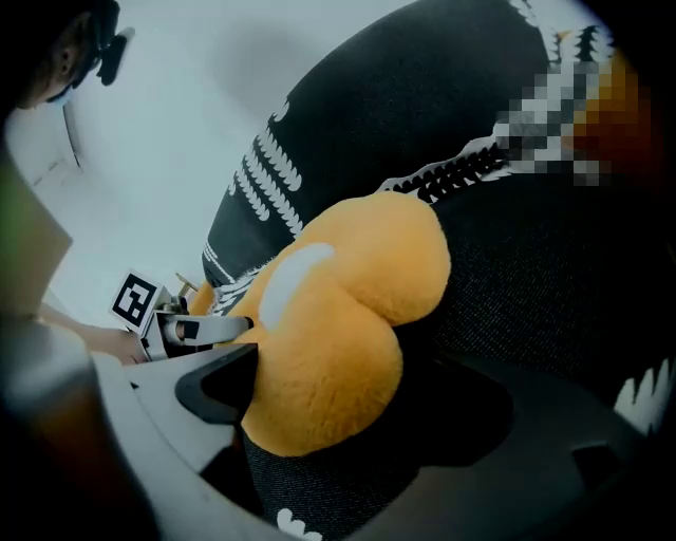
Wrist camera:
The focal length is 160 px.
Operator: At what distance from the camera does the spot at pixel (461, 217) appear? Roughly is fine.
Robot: 15 cm
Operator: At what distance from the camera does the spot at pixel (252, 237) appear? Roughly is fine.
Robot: 45 cm
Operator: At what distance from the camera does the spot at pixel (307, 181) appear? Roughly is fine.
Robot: 28 cm
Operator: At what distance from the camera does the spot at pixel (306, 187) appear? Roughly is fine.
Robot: 29 cm
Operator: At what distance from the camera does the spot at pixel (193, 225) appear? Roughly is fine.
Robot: 66 cm
